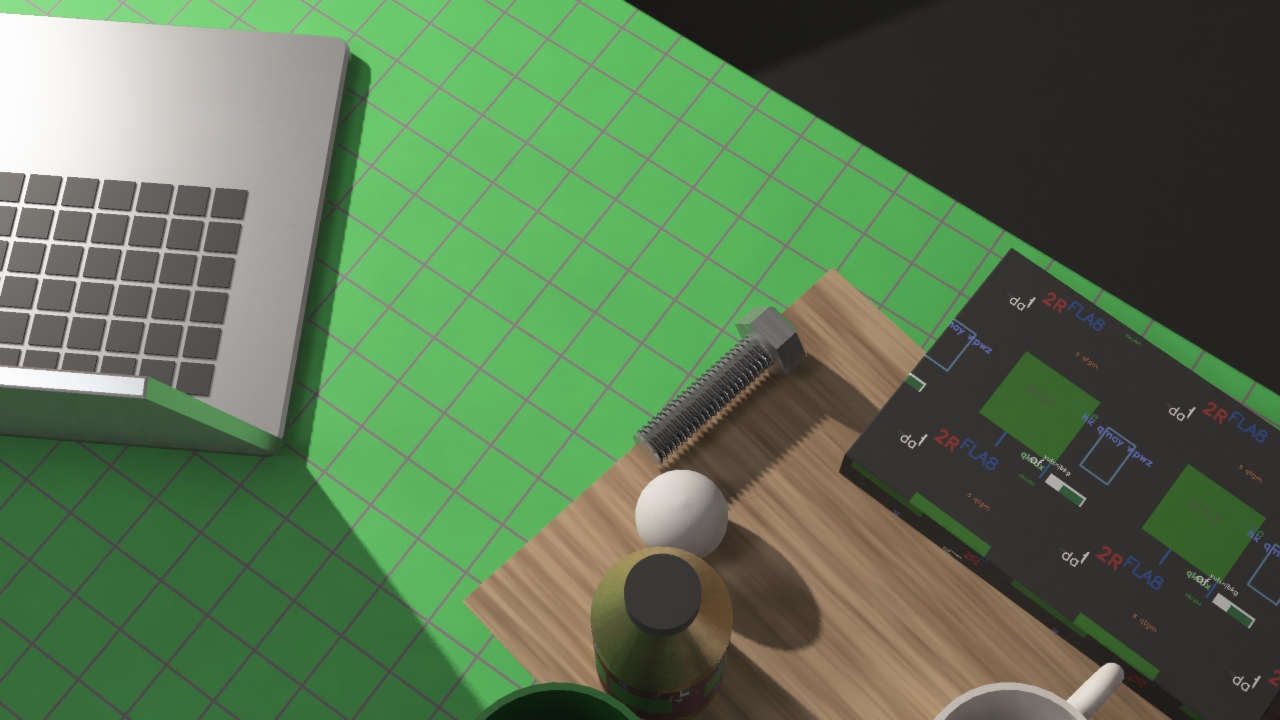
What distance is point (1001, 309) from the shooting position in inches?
32.27

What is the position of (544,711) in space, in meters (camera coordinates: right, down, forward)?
(-0.040, 0.146, 0.711)

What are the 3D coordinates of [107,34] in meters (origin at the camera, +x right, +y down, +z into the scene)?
(-0.280, -0.171, 0.899)

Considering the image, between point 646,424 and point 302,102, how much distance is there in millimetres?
252

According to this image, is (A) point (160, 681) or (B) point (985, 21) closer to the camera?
(A) point (160, 681)

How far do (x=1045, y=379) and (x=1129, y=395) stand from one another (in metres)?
0.039

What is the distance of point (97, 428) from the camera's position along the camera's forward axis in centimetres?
74.8

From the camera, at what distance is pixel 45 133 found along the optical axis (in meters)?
0.877

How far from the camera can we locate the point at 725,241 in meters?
0.866

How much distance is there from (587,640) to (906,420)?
0.180 metres

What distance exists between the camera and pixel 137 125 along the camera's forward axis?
87.9 centimetres

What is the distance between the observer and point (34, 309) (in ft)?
2.757

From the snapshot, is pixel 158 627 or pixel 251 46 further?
pixel 251 46

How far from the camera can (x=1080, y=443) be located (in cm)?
79.4

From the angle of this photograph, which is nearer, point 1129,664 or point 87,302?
point 1129,664

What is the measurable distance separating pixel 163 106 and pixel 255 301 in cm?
12.4

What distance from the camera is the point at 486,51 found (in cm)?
90.9
